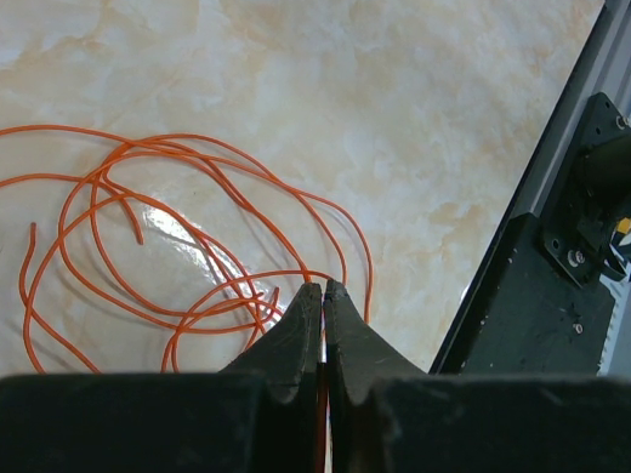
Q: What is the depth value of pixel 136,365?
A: about 0.202 m
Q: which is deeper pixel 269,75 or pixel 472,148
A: pixel 472,148
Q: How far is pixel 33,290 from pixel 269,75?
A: about 0.161 m
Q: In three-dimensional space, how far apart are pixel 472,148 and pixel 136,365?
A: about 0.264 m
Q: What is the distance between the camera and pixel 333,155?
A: about 0.276 m
